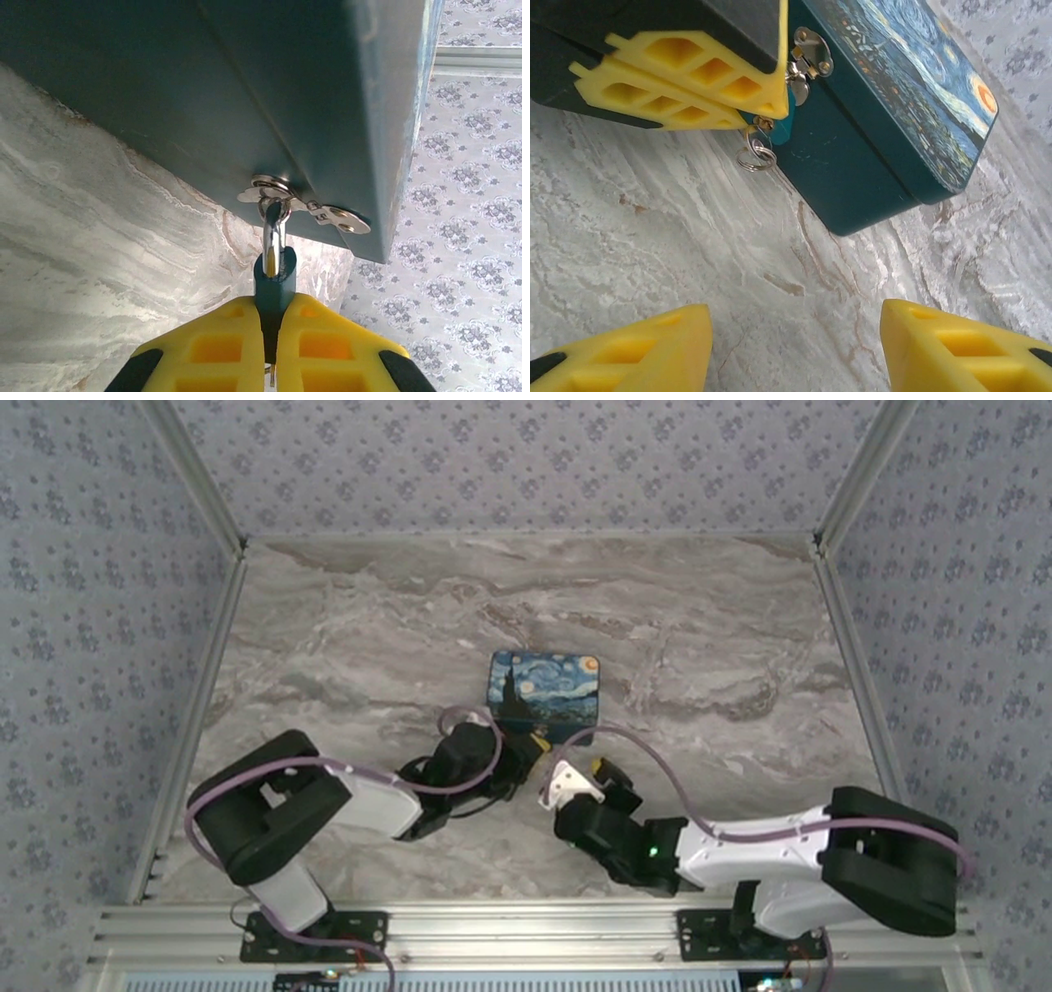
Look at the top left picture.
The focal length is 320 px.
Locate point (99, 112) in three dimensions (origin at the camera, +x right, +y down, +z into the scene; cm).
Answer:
(-4.1, -2.1, 7.9)

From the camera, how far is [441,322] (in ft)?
1.904

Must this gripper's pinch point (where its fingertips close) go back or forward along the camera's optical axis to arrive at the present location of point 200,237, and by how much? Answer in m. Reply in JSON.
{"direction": "forward", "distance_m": 0.054}

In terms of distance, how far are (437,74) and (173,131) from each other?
782 millimetres

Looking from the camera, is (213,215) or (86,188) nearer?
(86,188)

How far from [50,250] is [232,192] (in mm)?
56

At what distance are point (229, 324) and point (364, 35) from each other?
0.209ft

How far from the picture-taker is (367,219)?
0.090 m

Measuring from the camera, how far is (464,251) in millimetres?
596

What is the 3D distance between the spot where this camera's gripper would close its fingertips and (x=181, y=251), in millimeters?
58

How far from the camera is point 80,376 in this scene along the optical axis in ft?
0.339

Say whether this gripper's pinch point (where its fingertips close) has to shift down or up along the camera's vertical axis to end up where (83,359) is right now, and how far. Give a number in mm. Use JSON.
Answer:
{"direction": "down", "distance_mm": 18}

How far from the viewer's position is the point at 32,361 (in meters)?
0.088

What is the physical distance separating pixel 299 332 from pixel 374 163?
1.56 inches

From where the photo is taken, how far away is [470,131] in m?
0.645

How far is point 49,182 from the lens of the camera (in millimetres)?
82

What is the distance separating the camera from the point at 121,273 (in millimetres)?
109

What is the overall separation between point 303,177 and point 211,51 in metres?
0.039

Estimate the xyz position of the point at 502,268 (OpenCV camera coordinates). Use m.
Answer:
(0.426, 0.130, 0.567)

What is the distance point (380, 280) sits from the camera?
2.089 feet

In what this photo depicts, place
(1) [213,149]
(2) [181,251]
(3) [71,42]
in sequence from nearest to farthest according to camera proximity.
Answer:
(3) [71,42], (1) [213,149], (2) [181,251]

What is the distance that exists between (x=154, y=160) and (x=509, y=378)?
68.7 cm

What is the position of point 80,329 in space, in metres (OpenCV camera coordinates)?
(-0.058, 0.042, 0.099)

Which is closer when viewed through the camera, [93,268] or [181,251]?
[93,268]

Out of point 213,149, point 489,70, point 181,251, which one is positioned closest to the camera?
point 213,149

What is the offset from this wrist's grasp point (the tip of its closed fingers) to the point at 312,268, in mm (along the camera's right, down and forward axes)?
(49, 42, 248)

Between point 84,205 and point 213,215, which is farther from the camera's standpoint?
point 213,215
